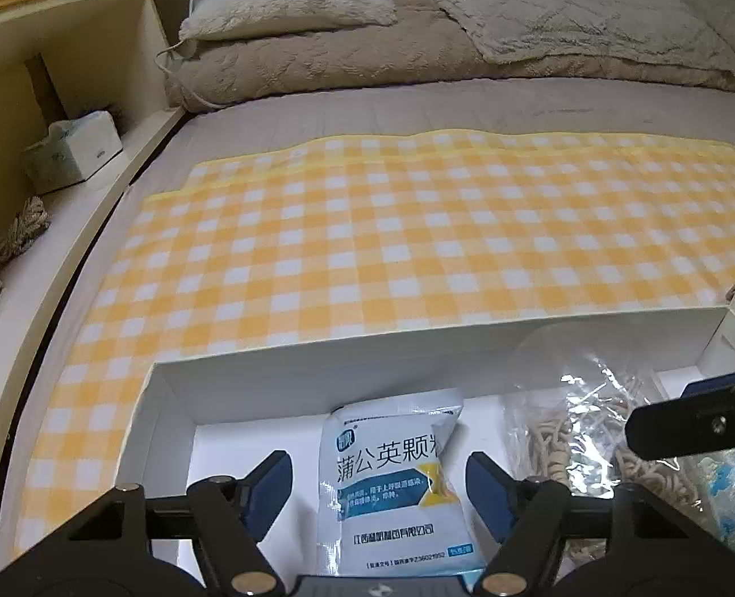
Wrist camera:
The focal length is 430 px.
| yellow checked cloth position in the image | (438, 230) |
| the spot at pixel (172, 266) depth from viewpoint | 32 cm |
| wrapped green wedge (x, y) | not in view |
